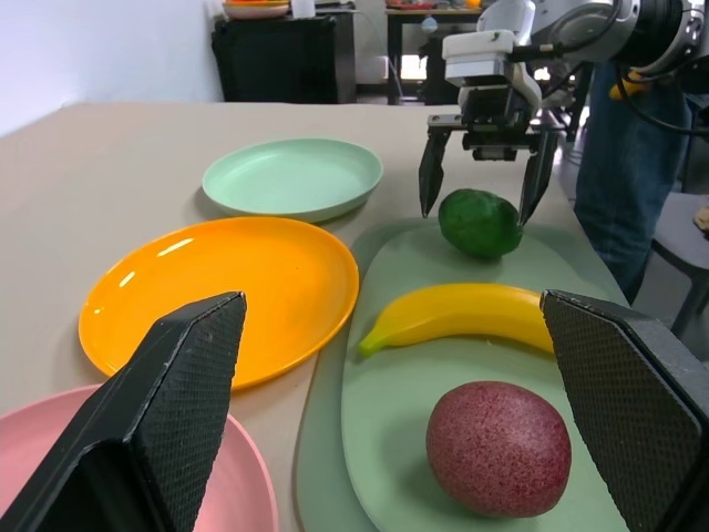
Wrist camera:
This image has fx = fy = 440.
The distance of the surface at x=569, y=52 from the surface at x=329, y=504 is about 317 millimeters.
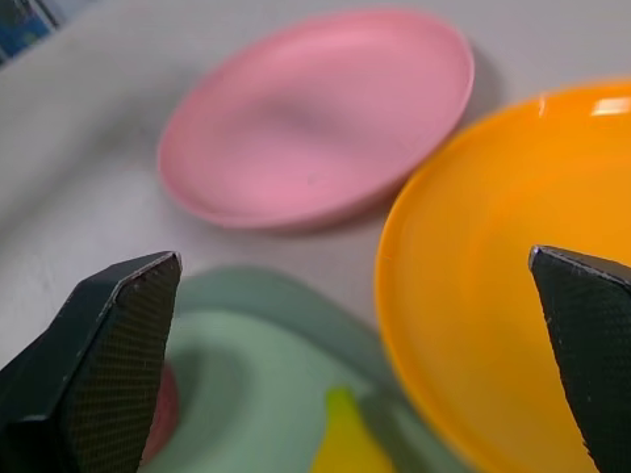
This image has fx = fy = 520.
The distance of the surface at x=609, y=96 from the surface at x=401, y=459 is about 185 millimeters.
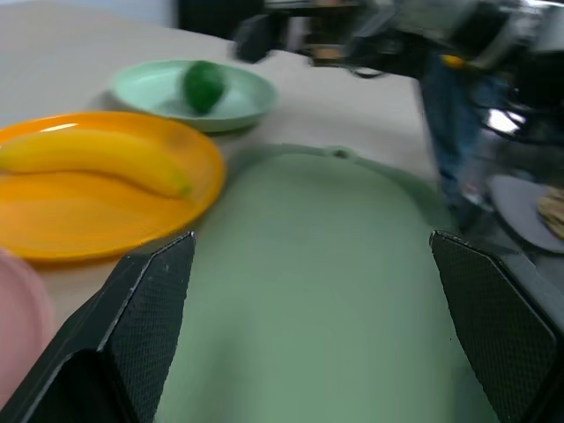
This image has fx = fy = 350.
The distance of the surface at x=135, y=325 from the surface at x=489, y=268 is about 73 millimeters.
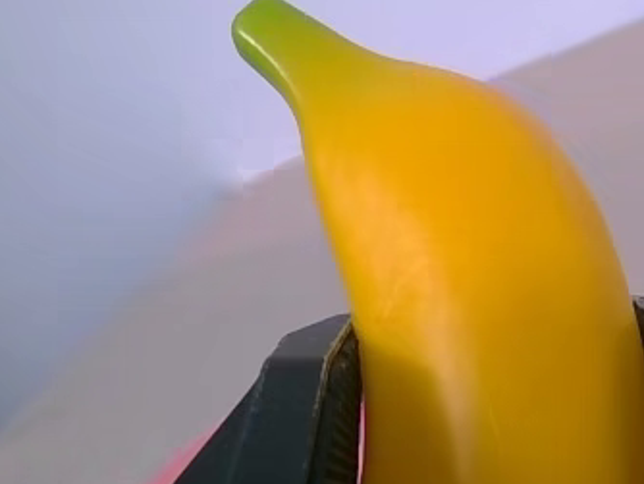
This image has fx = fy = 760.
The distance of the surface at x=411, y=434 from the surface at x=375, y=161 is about 33 millimeters.
